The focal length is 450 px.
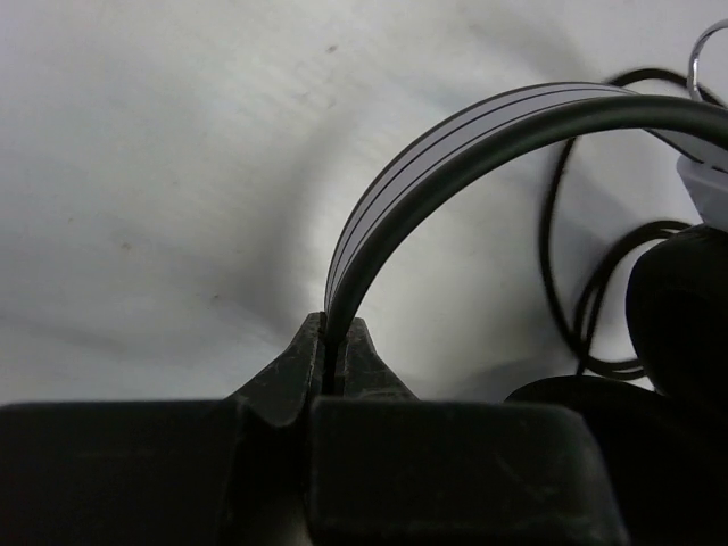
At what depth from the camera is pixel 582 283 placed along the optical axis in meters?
0.223

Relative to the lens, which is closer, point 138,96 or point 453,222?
point 138,96

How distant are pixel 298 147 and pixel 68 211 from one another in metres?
0.074

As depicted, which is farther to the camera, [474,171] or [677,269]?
[677,269]

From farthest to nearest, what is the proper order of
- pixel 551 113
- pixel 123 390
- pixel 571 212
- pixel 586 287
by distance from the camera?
pixel 586 287 > pixel 571 212 > pixel 123 390 > pixel 551 113

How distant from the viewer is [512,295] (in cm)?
20.9

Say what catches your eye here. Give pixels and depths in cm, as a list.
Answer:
- dark earcup [683, 296]: 16.3 cm
- headband [455, 141]: 11.4 cm

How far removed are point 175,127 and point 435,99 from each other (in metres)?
0.091

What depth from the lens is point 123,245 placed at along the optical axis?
0.142 metres

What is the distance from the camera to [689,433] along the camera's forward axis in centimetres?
16.1

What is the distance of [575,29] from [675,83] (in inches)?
2.58

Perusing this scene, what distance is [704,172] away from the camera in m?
0.122

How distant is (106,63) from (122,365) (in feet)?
0.318

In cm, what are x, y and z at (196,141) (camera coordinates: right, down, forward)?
(-5.0, -4.3, 14.0)

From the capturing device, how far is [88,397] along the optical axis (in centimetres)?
15.5

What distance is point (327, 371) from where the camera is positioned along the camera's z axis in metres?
0.100

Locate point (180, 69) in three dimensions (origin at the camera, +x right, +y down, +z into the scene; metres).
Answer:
(-0.052, -0.062, 0.132)

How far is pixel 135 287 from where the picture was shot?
0.485ft
